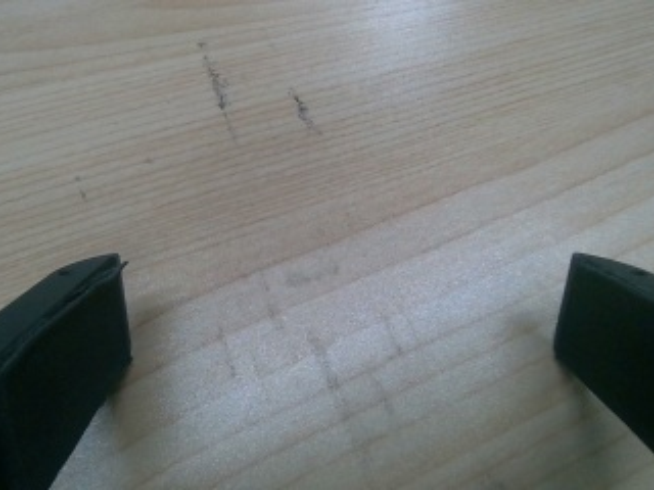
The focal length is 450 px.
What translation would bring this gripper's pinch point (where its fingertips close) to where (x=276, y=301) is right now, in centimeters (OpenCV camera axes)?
(-1.2, 0.6, -1.2)

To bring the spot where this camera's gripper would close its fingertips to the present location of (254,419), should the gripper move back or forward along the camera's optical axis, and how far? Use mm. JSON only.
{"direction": "back", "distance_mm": 23}

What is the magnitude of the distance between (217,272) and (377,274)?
0.038 m

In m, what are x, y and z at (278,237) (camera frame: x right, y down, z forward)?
(-0.012, -0.002, 0.110)

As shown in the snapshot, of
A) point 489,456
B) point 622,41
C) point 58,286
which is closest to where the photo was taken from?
point 58,286

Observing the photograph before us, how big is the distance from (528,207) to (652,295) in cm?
5.0

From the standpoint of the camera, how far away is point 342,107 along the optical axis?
129 millimetres

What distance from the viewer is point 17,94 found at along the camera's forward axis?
12.6 cm

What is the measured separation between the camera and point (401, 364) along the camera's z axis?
0.321 feet

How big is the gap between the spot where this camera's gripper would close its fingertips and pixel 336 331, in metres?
0.018

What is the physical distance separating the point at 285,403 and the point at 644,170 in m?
0.112

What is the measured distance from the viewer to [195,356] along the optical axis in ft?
0.314

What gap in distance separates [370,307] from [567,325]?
0.039 meters

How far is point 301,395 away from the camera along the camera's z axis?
0.307 ft

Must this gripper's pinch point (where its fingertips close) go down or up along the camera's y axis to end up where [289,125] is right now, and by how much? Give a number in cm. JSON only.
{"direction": "up", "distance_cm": 4.1}

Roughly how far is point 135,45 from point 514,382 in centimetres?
14.3

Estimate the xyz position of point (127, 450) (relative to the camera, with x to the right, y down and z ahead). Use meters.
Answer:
(-0.041, 0.042, 0.087)

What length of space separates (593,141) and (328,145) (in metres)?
0.074

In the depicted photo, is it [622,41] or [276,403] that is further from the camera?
[622,41]

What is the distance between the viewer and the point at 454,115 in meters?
0.130

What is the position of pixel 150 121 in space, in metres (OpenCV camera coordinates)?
(-0.051, -0.036, 0.124)

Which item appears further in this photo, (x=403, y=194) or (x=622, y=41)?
(x=622, y=41)

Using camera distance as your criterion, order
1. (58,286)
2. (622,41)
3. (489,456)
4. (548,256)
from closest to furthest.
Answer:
(58,286) < (489,456) < (548,256) < (622,41)

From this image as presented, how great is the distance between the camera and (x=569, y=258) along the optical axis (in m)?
0.112

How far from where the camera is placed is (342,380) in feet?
0.313

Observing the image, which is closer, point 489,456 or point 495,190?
point 489,456

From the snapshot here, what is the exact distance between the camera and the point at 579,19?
0.150 meters
